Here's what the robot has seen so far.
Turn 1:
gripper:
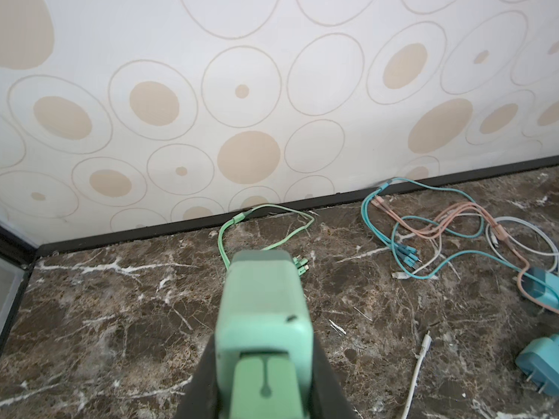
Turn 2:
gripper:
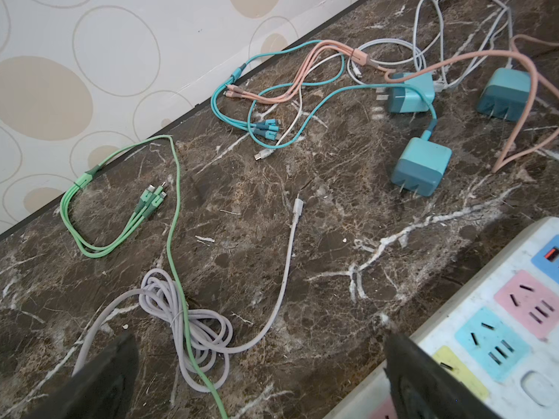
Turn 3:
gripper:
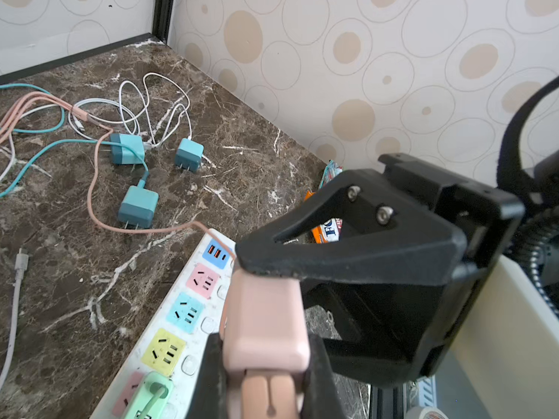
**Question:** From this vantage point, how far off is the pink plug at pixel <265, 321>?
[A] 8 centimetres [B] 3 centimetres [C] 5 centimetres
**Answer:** A

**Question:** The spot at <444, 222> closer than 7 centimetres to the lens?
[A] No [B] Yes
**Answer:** A

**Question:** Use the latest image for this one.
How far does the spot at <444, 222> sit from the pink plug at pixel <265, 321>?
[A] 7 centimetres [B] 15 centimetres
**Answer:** A

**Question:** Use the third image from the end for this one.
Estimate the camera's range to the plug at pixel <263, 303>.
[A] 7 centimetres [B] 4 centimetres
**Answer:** A

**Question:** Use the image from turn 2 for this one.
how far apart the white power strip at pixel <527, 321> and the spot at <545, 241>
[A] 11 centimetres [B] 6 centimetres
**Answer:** B

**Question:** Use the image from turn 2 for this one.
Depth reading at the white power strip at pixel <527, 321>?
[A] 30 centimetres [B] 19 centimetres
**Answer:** B

